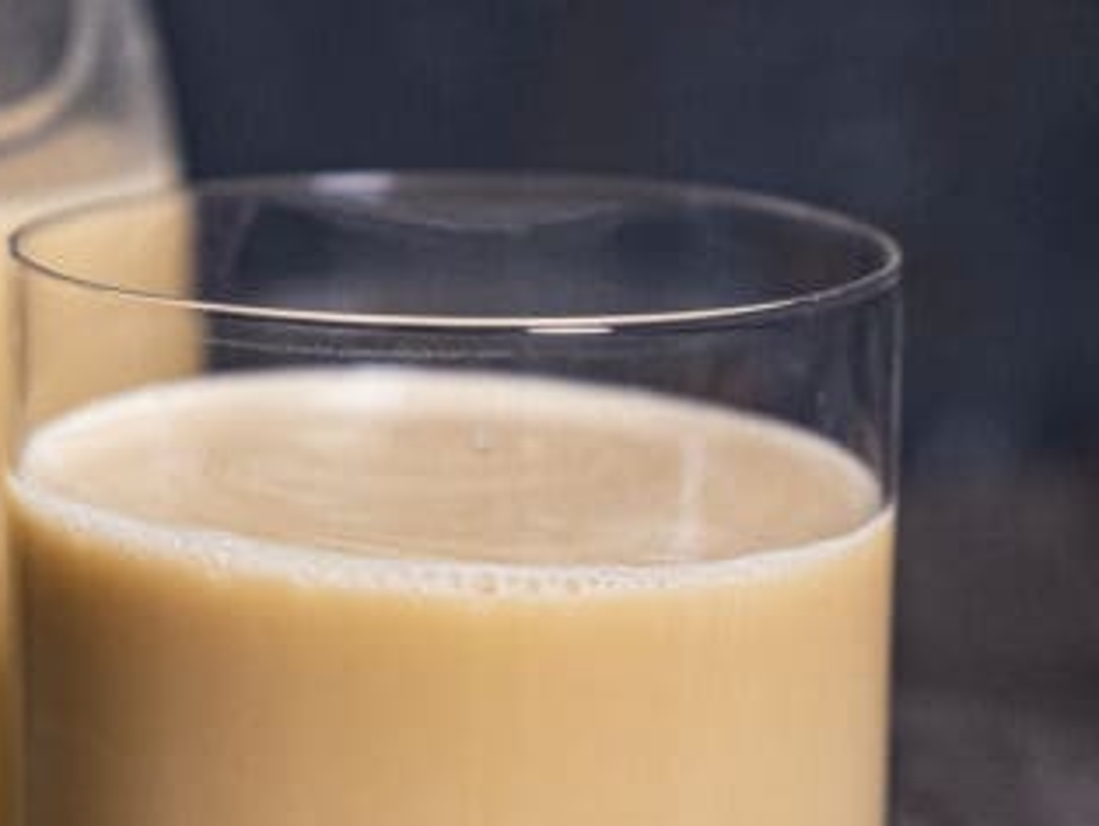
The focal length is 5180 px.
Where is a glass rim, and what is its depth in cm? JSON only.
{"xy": [484, 323], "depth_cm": 44.1}
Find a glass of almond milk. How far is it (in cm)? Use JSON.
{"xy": [453, 743], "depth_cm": 44.8}
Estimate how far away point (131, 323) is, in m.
0.463
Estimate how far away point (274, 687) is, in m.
0.450
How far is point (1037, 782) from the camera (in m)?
0.587
